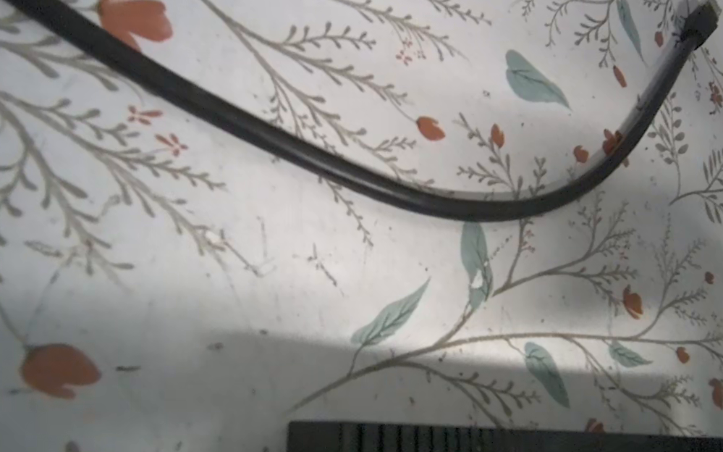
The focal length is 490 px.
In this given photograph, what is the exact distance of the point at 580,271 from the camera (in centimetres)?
16.4

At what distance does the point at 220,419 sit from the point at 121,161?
0.055 m

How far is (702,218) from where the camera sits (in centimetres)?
21.2

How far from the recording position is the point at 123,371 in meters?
0.095

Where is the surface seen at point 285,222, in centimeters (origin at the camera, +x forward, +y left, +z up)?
(12.1, 1.8, 0.0)

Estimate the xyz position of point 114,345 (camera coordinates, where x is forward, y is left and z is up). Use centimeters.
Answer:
(9.6, 4.8, -2.2)

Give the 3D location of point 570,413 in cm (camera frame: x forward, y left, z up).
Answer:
(14.2, -6.5, -5.4)

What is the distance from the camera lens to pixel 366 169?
0.129 metres

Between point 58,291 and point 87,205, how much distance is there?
0.68 inches

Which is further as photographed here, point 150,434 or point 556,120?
point 556,120

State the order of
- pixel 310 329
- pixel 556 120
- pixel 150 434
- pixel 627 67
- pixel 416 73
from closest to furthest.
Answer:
pixel 150 434
pixel 310 329
pixel 416 73
pixel 556 120
pixel 627 67

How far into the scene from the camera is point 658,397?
0.163 metres

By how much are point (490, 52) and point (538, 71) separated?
0.076 ft

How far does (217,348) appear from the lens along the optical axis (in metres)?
0.104

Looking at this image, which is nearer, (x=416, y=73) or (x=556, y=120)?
(x=416, y=73)

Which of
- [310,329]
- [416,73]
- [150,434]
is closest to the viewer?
[150,434]

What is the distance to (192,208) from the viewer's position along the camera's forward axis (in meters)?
0.112

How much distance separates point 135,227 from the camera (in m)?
0.106

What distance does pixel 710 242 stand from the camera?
8.25 inches

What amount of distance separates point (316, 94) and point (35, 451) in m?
0.098

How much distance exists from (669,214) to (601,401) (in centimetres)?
9.4

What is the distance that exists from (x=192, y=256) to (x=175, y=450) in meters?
0.038

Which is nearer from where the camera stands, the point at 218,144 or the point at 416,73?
the point at 218,144
